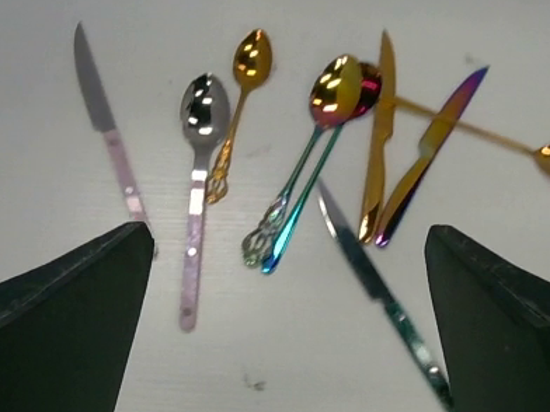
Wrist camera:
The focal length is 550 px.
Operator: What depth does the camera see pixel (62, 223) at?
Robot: about 17.4 inches
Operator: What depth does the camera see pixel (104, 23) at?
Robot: about 20.0 inches
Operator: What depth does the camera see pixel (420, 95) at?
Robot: about 19.6 inches
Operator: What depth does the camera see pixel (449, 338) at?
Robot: about 5.1 inches
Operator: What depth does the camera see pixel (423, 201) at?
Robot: about 18.2 inches
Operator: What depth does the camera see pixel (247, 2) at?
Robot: about 20.6 inches
